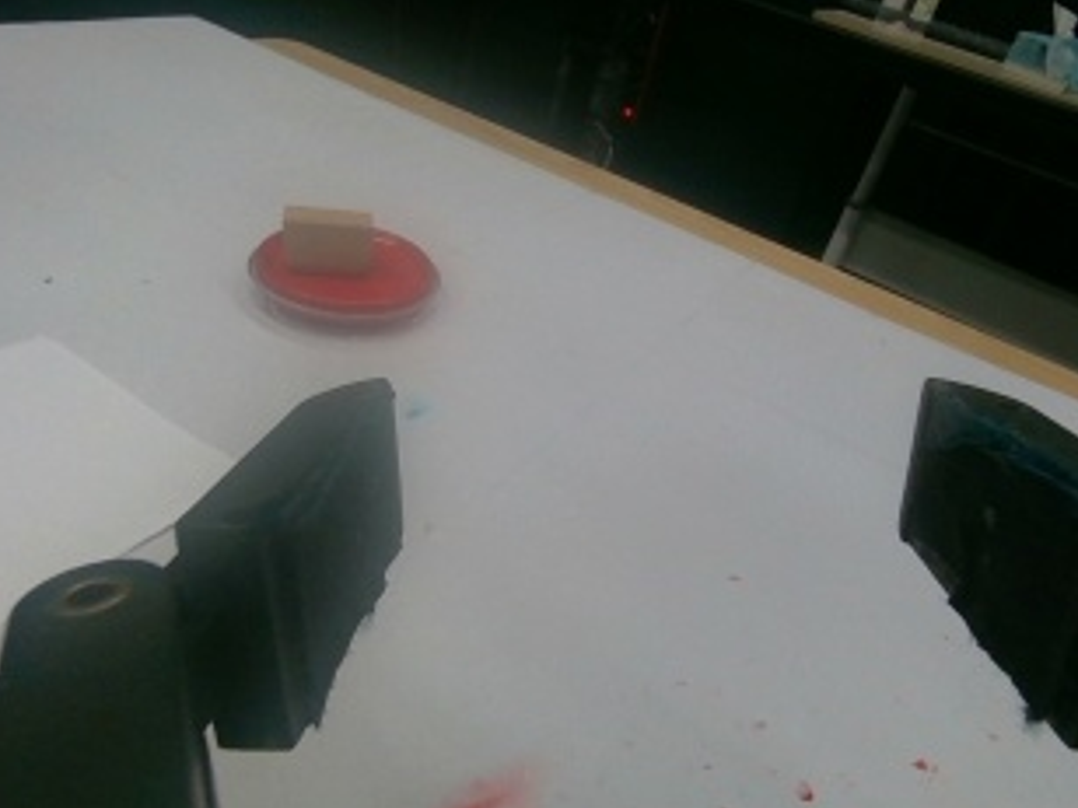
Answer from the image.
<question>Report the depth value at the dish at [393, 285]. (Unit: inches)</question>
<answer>12.9 in</answer>
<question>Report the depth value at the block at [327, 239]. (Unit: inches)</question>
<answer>12.3 in</answer>
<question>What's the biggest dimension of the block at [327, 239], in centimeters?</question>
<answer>3.8 cm</answer>
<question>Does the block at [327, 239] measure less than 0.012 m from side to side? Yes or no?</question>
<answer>no</answer>
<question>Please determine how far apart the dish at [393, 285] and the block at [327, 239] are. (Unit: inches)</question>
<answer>1.3 in</answer>
